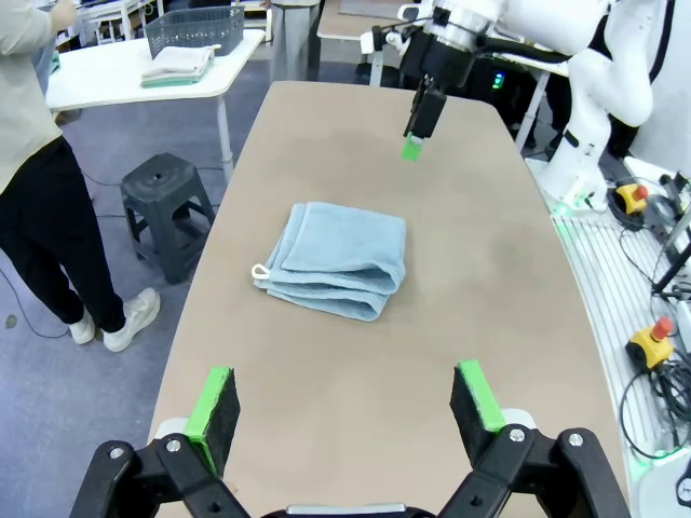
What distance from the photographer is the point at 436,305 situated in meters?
0.525

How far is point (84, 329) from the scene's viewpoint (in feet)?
4.231

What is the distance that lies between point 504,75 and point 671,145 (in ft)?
4.503

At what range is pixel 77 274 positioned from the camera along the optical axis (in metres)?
0.981

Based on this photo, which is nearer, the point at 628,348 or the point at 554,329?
the point at 554,329

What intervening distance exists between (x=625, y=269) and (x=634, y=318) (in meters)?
0.154

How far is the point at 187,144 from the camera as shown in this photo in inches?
88.18

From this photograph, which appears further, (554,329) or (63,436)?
(63,436)

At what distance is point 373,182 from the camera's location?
68.2 cm

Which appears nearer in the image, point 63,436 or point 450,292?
point 450,292

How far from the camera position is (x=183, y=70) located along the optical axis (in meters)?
0.909

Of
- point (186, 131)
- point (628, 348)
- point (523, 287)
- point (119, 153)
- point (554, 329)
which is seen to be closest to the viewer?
point (554, 329)

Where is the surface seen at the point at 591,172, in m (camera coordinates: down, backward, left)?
(-0.241, -0.831, -0.625)

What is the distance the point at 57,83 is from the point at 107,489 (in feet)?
4.933

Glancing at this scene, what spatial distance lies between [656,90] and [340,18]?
93.78 inches

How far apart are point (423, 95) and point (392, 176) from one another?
0.807ft

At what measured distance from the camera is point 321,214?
2.020 feet

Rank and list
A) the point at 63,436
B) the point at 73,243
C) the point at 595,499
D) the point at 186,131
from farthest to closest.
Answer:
the point at 186,131 → the point at 63,436 → the point at 73,243 → the point at 595,499

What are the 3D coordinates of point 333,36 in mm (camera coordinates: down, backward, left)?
(-1081, -1608, 49)

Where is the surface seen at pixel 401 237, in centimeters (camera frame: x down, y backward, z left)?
(-4.5, -58.8, -8.7)

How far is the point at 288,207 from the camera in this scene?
62.9 cm

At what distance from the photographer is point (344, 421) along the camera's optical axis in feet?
1.361

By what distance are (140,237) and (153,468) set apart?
1841 mm
